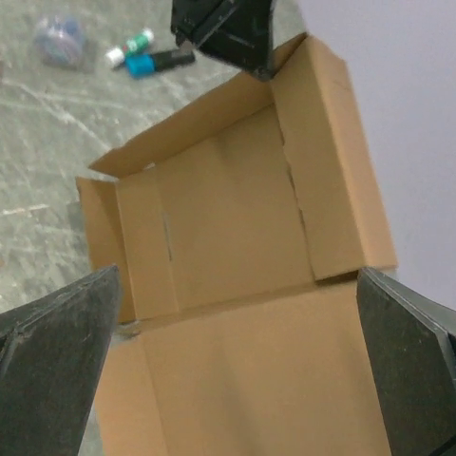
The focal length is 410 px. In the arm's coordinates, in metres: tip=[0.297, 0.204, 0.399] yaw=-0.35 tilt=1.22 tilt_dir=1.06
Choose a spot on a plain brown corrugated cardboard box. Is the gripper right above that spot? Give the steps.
Plain brown corrugated cardboard box: pixel (237, 220)
Where the gripper would land: (118, 336)
Error right in the image: about 0.088 m
Error up in the image: about 0.108 m
Image right, in the arm's axes = (cos(yaw), sin(yaw)) = (cos(-0.35), sin(-0.35)) = (0.939, -0.343)
Image up, in the arm's axes = (-sin(yaw), cos(yaw)) = (0.343, 0.939)
Move = error right * image right + error up * image up = 0.088 * (0.939, -0.343) + 0.108 * (0.343, 0.939) = (0.120, 0.071) m
Goal = tip + move = (0.297, 0.204) + (0.120, 0.071) = (0.417, 0.275) m
Length of the move = sqrt(0.120^2 + 0.071^2) = 0.139 m
Lined up (within 0.02 m)? 0.139 >= 0.02, so no
